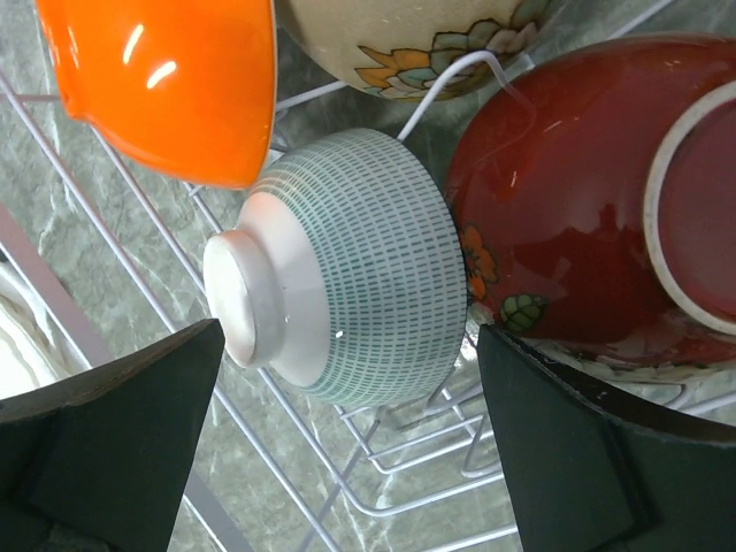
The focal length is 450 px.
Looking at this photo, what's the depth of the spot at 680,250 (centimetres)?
9.9 centimetres
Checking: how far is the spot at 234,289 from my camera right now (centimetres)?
14.2 centimetres
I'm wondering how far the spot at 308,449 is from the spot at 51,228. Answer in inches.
9.3 inches
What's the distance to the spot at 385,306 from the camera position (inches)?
5.4 inches
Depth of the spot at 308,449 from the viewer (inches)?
11.9 inches
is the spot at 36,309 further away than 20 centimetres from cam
yes
